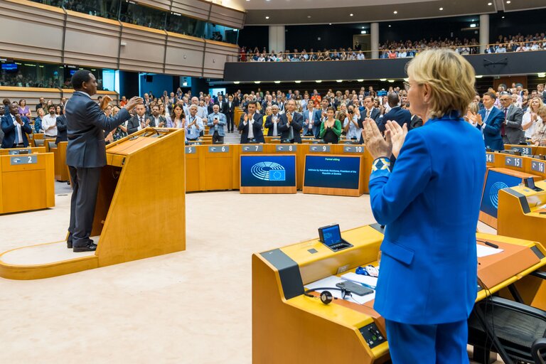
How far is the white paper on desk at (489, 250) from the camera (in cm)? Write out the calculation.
Edge pixels: (476, 250), (503, 250)
Real size ≈ 15.6 cm
Apparent size = 503 - 476 = 27 px
Focal length ≈ 490 px
Distance = focal length * real size / apparent size = 490 * 15.6 / 27 = 283.1 cm
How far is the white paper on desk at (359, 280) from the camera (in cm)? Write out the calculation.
Edge pixels: (341, 275), (376, 286)
Real size ≈ 18.6 cm
Apparent size = sqrt((376 - 341)^2 + (286 - 275)^2) = 37 px
Distance = focal length * real size / apparent size = 490 * 18.6 / 37 = 246.3 cm
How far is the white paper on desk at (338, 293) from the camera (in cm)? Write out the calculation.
Edge pixels: (306, 284), (372, 300)
Real size ≈ 32.3 cm
Apparent size = sqrt((372 - 306)^2 + (300 - 284)^2) = 68 px
Distance = focal length * real size / apparent size = 490 * 32.3 / 68 = 232.7 cm
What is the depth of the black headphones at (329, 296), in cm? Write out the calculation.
Edge pixels: (304, 294), (350, 294)
Real size ≈ 21.1 cm
Apparent size = 350 - 304 = 46 px
Distance = focal length * real size / apparent size = 490 * 21.1 / 46 = 224.8 cm
